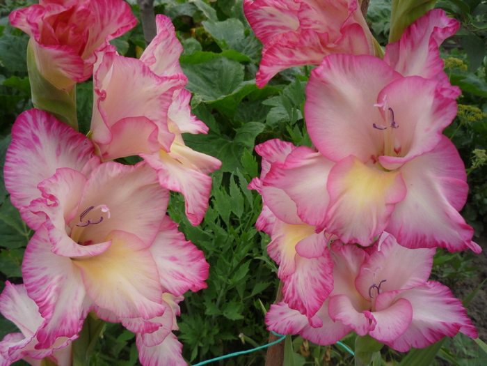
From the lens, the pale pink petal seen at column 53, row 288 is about 33.0 centimetres away.
